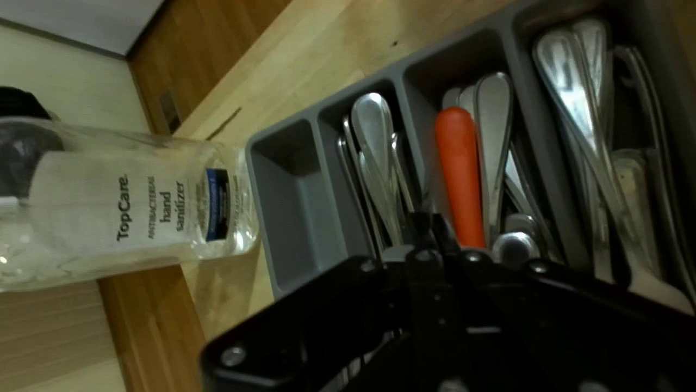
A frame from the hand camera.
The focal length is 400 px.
<question>Kindly provide the distance between the point at (279, 109) and the grey plastic compartmented cutlery tray at (305, 228). Measure in cm. Format: JSON</question>
<answer>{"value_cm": 10.6}</answer>
<question>Give the depth of the orange handle at (459, 171) relative to the camera. Measure in cm. Format: JSON</question>
<answer>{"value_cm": 23.3}</answer>
<question>Tell me the distance from the viewpoint to the grey plastic compartmented cutlery tray at (305, 228). Measure in cm. Format: JSON</question>
<answer>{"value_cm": 31.8}</answer>
<question>Is the point at (208, 73) in front of the point at (608, 176), as seen from the camera? Format: JSON</question>
<answer>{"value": false}</answer>
